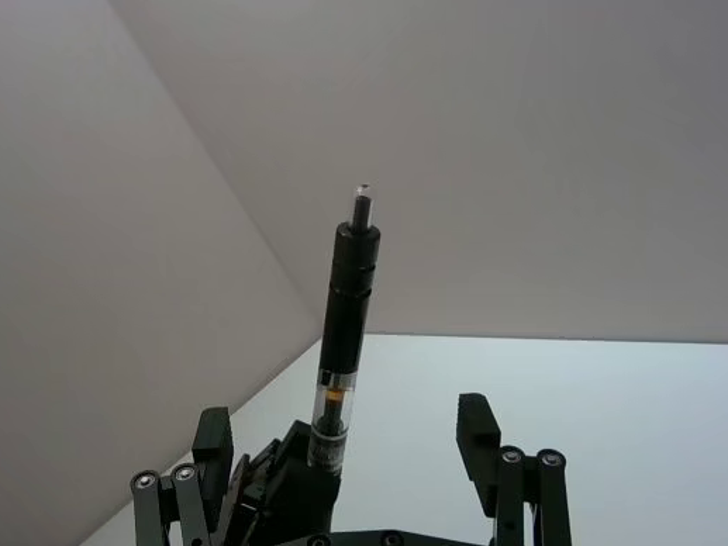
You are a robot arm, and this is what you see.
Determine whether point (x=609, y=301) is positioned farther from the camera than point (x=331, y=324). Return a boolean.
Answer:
True
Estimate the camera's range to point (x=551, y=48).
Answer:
Depth: 14.6 inches.
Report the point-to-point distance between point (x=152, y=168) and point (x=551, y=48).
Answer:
They're about 20.8 inches apart.
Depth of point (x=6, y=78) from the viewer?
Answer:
Point (x=6, y=78) sits about 24.2 inches away.
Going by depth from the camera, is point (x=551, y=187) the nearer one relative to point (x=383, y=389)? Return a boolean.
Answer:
True
